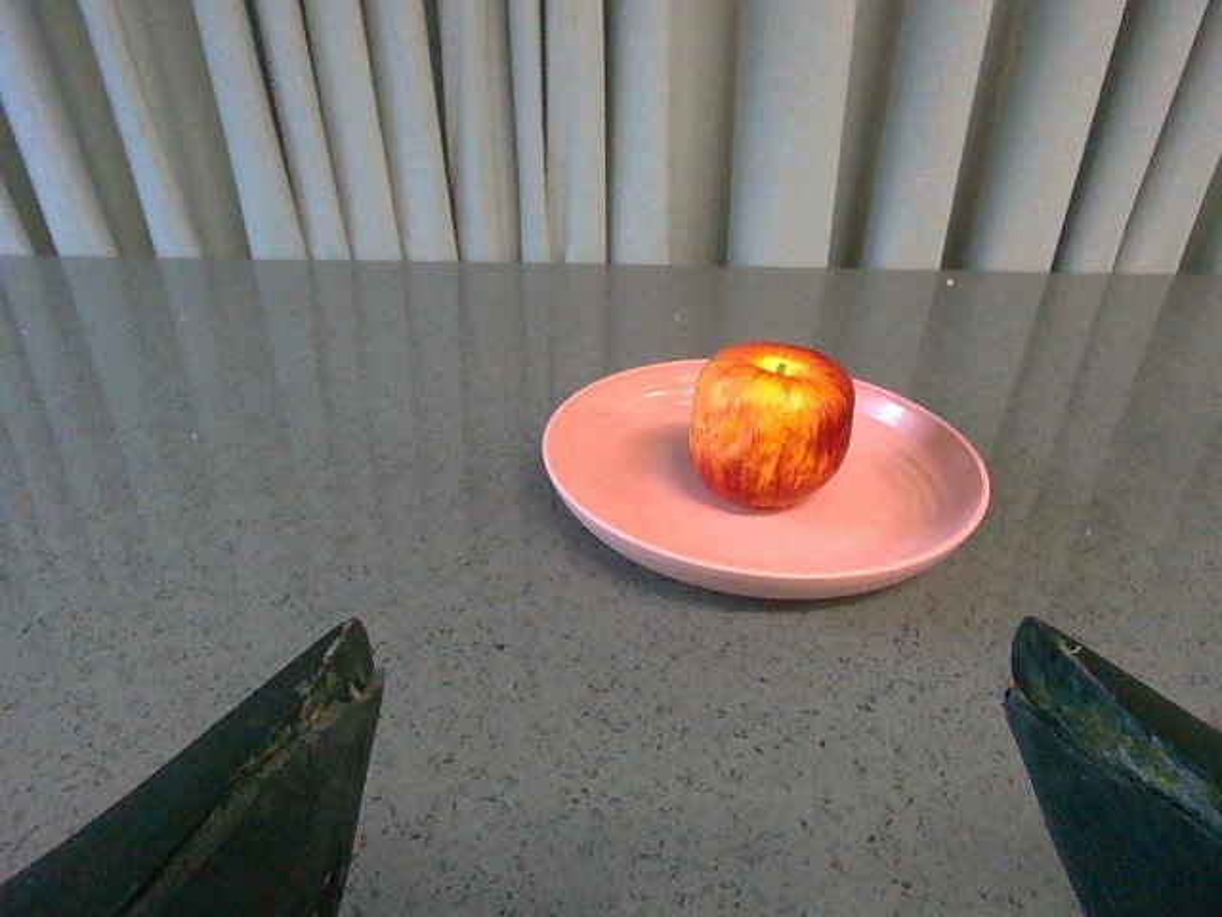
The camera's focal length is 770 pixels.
Can you estimate how wide the apple actually is? Round it.
=> 0.06 m
distance camera the apple
Round it.
=> 0.30 m
